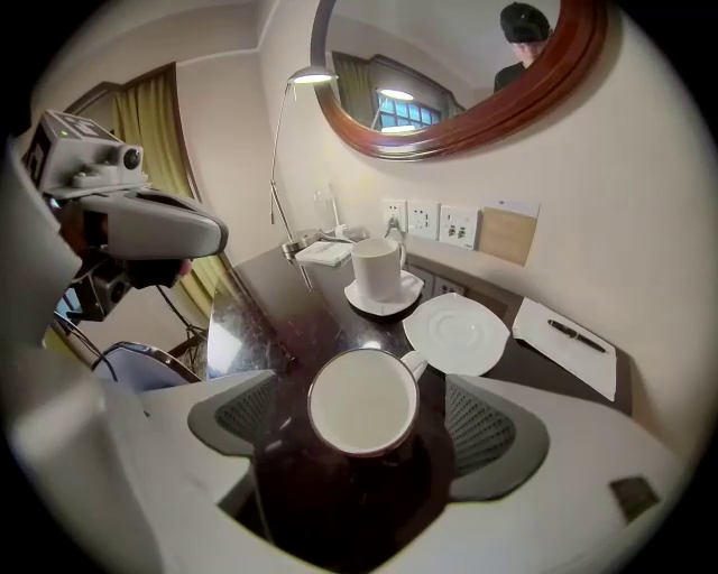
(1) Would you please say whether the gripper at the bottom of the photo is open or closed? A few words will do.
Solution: The gripper is open.
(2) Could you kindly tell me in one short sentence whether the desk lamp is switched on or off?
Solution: The desk lamp is switched on.
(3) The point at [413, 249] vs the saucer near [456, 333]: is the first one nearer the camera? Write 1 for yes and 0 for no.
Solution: 0
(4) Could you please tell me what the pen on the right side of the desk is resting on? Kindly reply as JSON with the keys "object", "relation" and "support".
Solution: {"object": "pen", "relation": "on", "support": "white paper"}
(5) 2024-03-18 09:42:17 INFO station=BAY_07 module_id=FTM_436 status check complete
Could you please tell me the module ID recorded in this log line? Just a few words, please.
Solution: FTM_436
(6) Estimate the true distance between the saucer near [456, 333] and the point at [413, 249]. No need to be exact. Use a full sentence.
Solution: The vector from the saucer near [456, 333] to the point at [413, 249] has a length of 30 centimeters.
